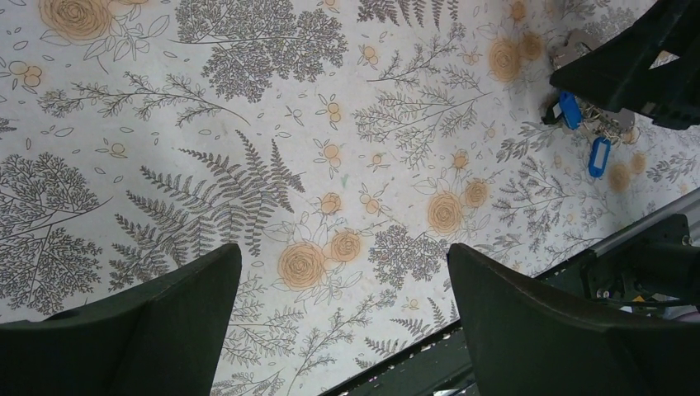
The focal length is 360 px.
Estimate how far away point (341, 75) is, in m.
0.302
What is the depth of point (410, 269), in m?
0.334
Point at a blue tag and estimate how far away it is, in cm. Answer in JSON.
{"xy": [601, 143], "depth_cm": 41.6}
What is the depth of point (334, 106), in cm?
30.1
